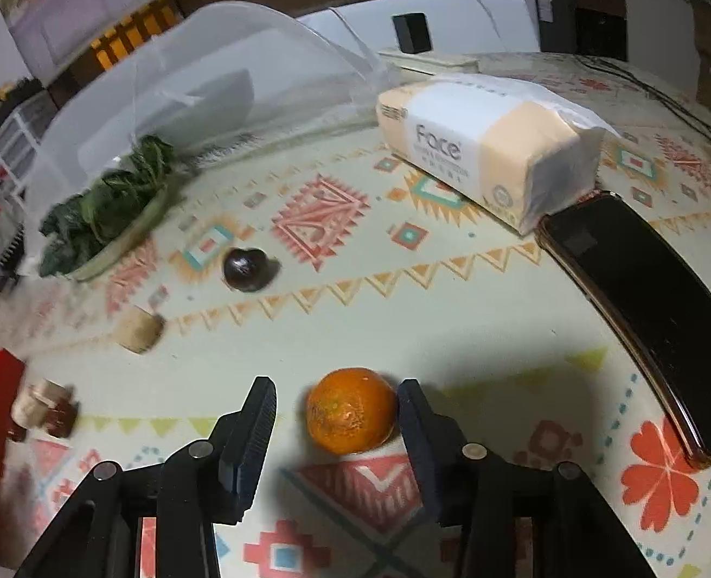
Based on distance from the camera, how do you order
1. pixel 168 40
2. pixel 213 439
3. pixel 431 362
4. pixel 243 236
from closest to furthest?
pixel 213 439
pixel 431 362
pixel 243 236
pixel 168 40

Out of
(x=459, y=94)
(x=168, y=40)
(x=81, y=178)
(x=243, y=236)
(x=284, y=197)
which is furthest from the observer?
(x=81, y=178)

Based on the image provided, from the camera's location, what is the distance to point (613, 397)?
0.106 meters

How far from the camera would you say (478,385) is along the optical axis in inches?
5.08

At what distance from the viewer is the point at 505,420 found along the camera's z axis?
0.116 metres

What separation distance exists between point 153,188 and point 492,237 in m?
0.310

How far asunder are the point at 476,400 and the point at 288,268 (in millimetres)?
133

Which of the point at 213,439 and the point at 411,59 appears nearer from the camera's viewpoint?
the point at 213,439

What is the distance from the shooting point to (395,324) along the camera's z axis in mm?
159

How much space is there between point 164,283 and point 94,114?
1.377 ft

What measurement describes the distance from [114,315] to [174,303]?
75 mm

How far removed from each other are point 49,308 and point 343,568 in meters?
0.417

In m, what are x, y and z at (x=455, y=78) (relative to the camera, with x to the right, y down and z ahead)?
(0.073, -0.148, 0.193)

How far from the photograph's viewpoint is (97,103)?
1.164ft

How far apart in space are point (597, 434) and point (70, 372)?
13.80 inches

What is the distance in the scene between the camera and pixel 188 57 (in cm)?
32.6

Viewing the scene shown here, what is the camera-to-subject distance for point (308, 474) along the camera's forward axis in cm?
12.1

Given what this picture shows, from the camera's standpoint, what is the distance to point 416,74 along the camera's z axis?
0.399 m

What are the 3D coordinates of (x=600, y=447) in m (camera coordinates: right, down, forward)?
(0.100, 0.062, 0.096)

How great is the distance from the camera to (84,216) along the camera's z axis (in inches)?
10.22

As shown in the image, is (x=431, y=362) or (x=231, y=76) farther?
(x=231, y=76)

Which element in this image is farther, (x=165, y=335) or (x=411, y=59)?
(x=411, y=59)

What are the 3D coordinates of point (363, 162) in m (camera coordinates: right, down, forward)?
(0.008, -0.106, 0.265)
